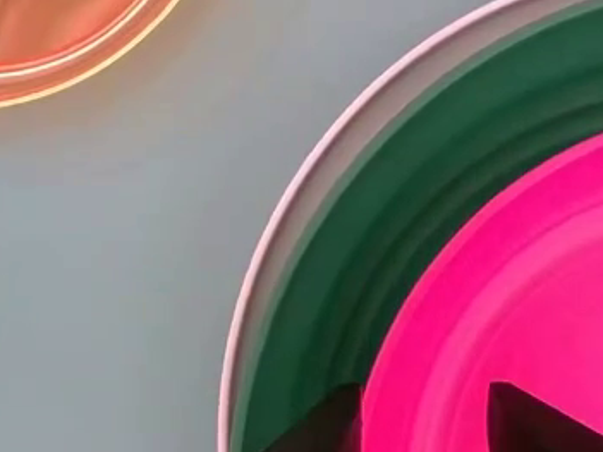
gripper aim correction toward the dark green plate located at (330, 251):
left 0.020 metres and up 0.022 metres
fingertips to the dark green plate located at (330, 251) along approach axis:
0.035 metres
